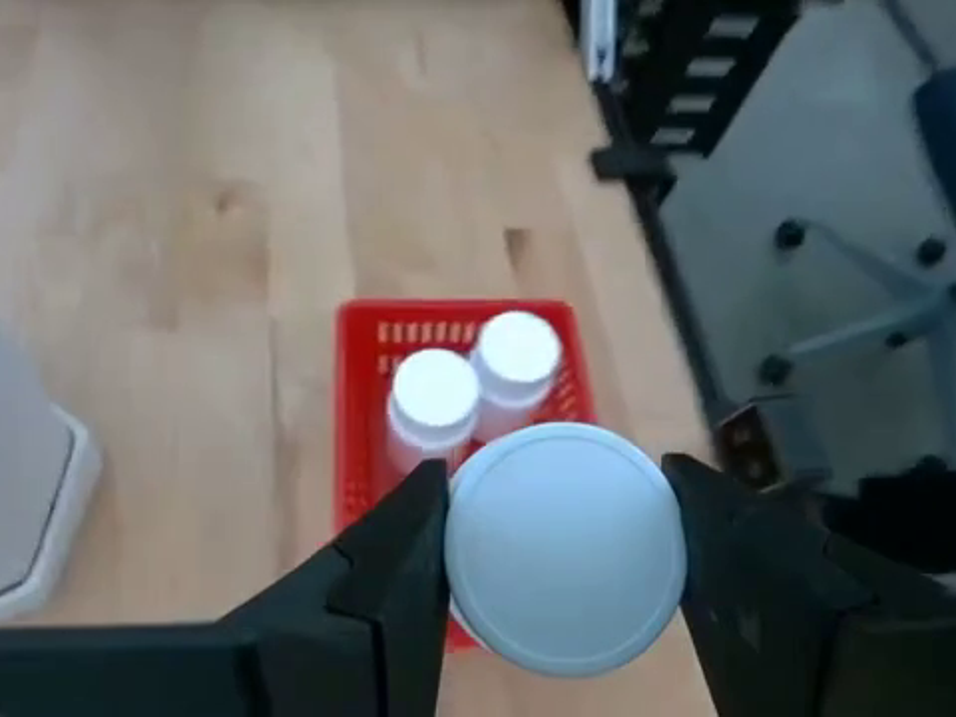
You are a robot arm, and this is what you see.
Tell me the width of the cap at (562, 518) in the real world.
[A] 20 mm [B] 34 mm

[B] 34 mm

